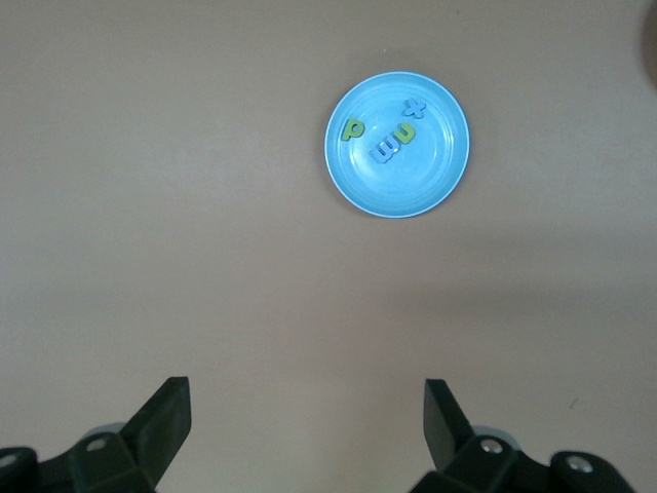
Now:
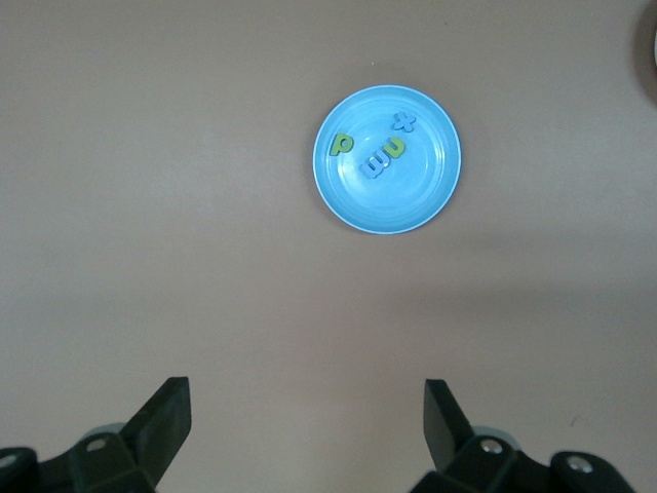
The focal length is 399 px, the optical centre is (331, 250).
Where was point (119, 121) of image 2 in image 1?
[135, 104]
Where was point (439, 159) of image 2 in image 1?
[448, 145]
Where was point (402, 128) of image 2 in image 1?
[413, 115]
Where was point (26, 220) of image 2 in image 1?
[43, 200]
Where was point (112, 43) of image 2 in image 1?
[130, 27]
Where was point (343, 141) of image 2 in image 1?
[354, 126]
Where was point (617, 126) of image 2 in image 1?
[623, 116]
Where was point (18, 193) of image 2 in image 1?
[36, 173]
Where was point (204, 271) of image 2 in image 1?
[216, 252]
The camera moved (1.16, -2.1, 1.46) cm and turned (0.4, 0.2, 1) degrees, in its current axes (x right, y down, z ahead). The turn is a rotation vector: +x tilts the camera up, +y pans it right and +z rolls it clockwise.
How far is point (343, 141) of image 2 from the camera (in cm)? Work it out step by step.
Same point in image 1: (354, 126)
Lens distortion: small
Corrected for the turn = (354, 126) rotated by (-0.4, -0.2, -1) degrees = (350, 129)
Shift in y = 129 - 141 = -12 px
Pixels from centre = 129 - 250 = -121 px
Depth = (focal length * move down - pixels from centre * move ahead) / shift = (399 * (-2.1) - (-121) * 1.46) / (-12) = (-837.9 - (-176.66)) / (-12) = -661.24 / (-12) = 55.1 cm
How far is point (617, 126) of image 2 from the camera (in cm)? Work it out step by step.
Same point in image 1: (623, 116)
Lens distortion: small
Corrected for the turn = (623, 116) rotated by (-0.4, -0.2, -1) degrees = (618, 114)
Shift in y = 114 - 126 = -12 px
Pixels from centre = 114 - 250 = -136 px
Depth = (focal length * move down - pixels from centre * move ahead) / shift = (399 * (-2.1) - (-136) * 1.46) / (-12) = (-837.9 - (-198.56)) / (-12) = -639.34 / (-12) = 53.3 cm
